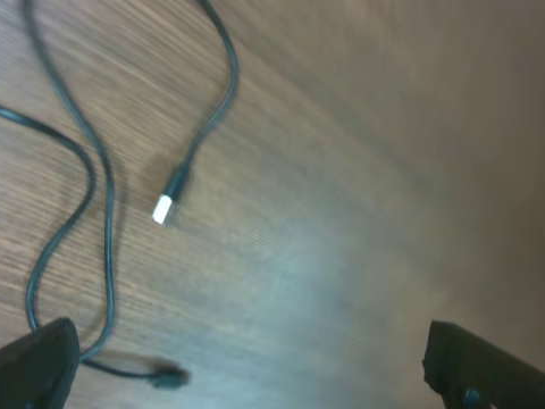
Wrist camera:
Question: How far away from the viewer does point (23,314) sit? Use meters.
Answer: 0.17 meters

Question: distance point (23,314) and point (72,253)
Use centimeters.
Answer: 4 centimeters

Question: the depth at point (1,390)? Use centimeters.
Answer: 6 centimeters

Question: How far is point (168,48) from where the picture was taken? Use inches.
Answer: 7 inches

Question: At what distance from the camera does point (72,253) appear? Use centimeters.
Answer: 18 centimeters

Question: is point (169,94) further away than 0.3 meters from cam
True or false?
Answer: false

